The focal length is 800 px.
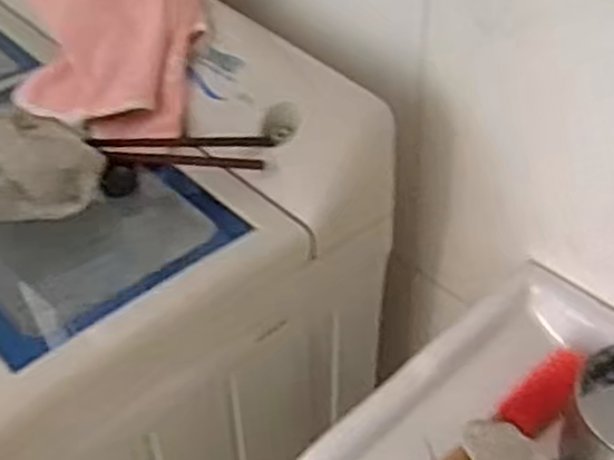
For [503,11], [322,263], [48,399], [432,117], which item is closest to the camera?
[48,399]

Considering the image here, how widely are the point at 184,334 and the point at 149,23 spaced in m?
0.30

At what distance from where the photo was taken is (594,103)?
0.56m

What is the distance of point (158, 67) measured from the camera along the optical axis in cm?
70.6

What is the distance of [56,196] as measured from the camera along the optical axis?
61.4 centimetres

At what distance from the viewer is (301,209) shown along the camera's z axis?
62.1cm

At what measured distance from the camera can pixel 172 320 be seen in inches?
21.95

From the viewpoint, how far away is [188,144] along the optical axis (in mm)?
684

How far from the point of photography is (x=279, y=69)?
66.8 centimetres

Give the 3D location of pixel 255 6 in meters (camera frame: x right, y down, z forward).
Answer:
(-0.050, -0.225, 0.801)

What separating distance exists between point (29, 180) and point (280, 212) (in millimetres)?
177

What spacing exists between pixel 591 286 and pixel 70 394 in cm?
39.8

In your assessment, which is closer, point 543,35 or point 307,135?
point 543,35

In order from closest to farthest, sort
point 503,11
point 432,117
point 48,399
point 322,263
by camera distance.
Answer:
1. point 48,399
2. point 503,11
3. point 322,263
4. point 432,117

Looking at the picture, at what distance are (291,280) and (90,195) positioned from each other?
0.537 feet

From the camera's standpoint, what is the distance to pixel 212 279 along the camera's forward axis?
0.57m

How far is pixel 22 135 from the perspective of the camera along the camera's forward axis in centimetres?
60.3

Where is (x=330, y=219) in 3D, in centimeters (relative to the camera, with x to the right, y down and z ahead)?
(1.9, -0.8, 62.2)

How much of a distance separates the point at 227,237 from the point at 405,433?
19.6 centimetres

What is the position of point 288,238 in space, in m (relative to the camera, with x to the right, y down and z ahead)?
(-0.012, 0.006, 0.602)

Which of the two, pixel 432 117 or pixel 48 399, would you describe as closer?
pixel 48 399

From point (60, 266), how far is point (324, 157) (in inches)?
8.76

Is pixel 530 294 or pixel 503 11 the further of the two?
pixel 530 294
